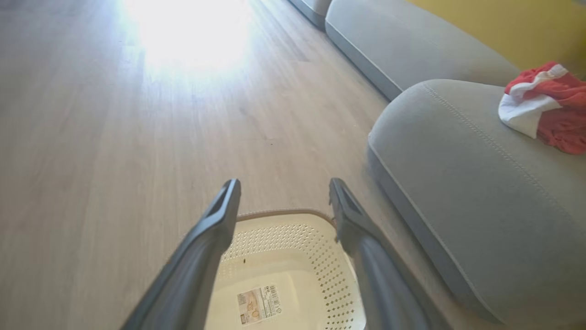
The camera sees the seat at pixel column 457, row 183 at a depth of 0.48 m.
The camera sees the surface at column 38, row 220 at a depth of 0.45 m.
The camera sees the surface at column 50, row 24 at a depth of 0.91 m.
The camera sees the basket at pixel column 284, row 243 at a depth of 0.49 m.
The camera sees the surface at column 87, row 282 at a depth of 0.40 m.
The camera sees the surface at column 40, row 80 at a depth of 0.69 m.
